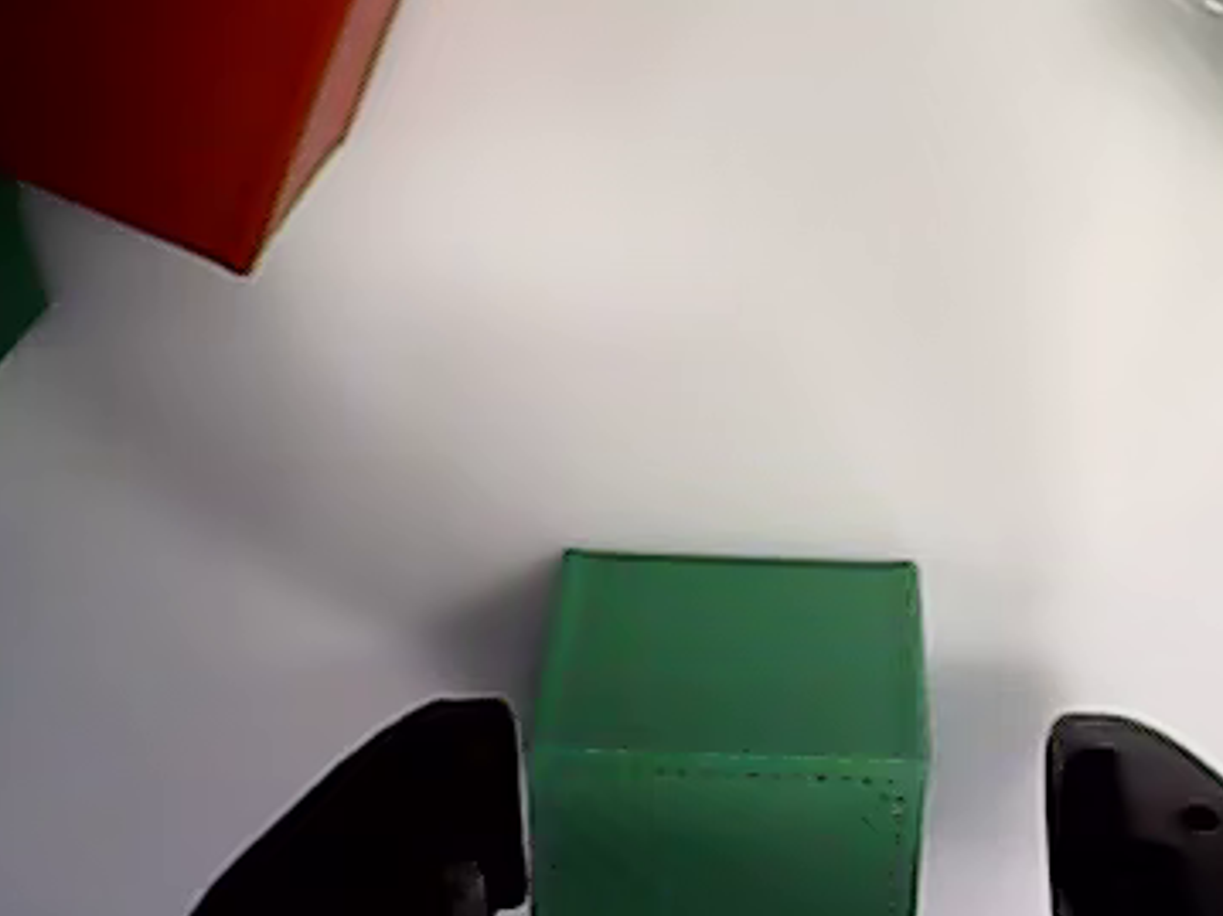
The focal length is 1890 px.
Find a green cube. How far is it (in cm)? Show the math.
Position in the image: (727, 808)
Endpoints: (528, 802), (923, 815)
Span in the image = sqrt((923 - 528)**2 + (815 - 802)**2) = 395 px
Real span ~ 2.1 cm
Depth = focal length * real span / span in the image = 1890 * 2.1 / 395 = 10.0 cm
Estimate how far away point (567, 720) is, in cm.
9.7
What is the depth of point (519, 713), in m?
0.111
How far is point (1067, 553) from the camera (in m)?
0.107
